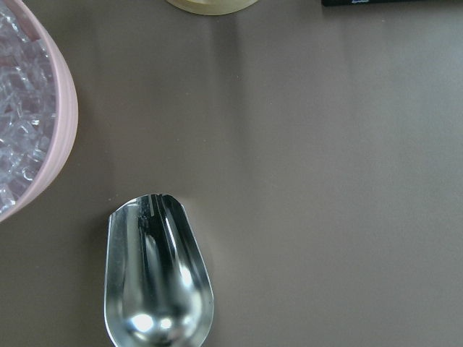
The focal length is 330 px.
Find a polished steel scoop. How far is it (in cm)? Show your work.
Location: (158, 290)
Edge pixels: (105, 270), (206, 270)
Size in pixels = 206 - 105 = 101 px
True size ≈ 9.0 cm
Distance = focal length × true size / size in pixels = 330 × 9.0 / 101 = 29.4 cm
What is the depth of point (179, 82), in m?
0.32
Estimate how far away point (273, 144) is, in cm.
32.4
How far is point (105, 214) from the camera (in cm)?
32.9
